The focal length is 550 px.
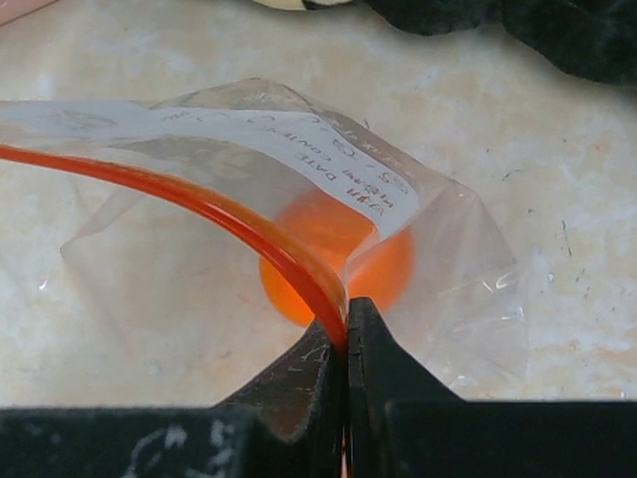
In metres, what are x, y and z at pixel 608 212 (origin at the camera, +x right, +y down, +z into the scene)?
(0.194, -0.018, 0.349)

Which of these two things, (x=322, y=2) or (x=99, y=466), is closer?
(x=99, y=466)

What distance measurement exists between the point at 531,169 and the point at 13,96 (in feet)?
1.153

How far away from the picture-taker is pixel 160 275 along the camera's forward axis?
350mm

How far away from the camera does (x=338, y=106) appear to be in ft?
1.218

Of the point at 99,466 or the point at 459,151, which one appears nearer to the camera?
the point at 99,466

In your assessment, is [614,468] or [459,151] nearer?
[614,468]

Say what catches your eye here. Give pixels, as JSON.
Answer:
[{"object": "zipper", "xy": [169, 191]}]

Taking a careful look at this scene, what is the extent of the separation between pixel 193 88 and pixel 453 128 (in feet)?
0.587

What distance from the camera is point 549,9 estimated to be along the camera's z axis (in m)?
0.307

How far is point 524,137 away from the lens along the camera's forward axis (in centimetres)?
36.2

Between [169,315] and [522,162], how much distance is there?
249 millimetres

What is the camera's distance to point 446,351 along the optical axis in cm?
32.1

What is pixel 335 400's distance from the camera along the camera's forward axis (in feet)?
0.263

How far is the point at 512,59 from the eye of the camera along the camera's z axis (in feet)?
1.228

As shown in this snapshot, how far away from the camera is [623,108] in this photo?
0.364 meters

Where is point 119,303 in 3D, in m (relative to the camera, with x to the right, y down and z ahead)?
(-0.122, 0.039, 0.347)

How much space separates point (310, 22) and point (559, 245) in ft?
0.754
